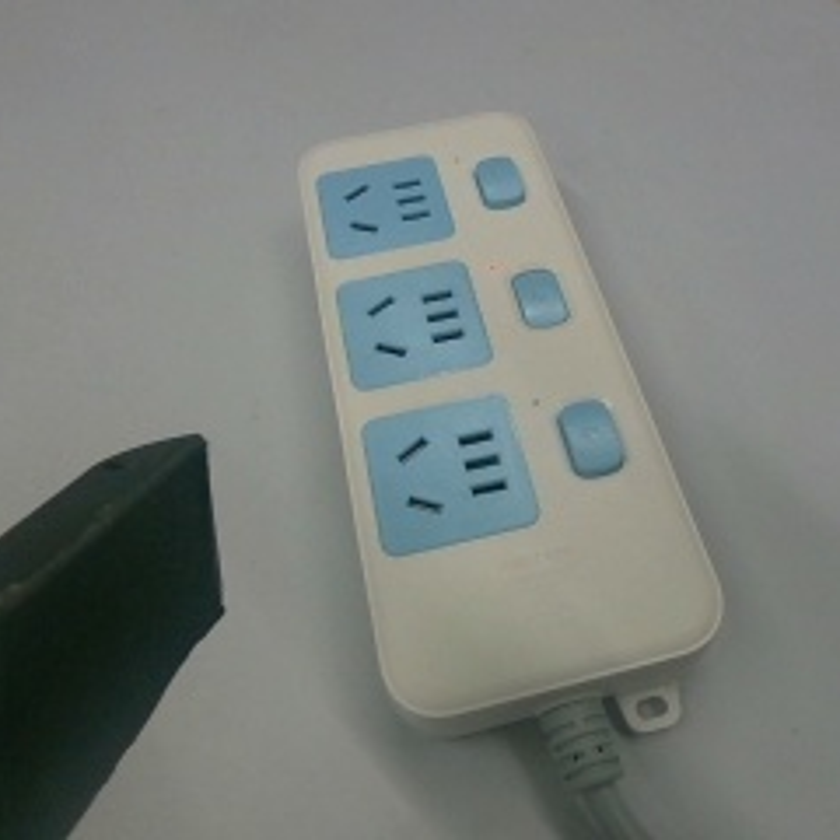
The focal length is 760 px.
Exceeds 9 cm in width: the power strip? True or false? False
